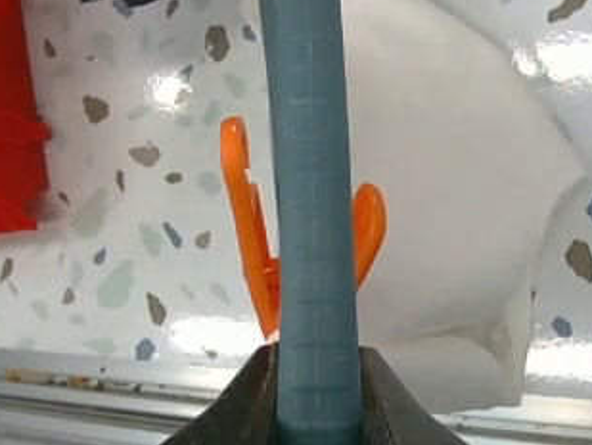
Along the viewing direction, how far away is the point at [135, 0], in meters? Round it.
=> about 0.34 m
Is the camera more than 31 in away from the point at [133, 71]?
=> no
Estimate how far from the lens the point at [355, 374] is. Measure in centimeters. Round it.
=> about 10 cm
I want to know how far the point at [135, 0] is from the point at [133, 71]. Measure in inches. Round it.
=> about 3 in
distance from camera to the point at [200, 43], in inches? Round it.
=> about 16 in
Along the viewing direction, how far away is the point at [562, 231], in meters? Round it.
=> about 0.33 m
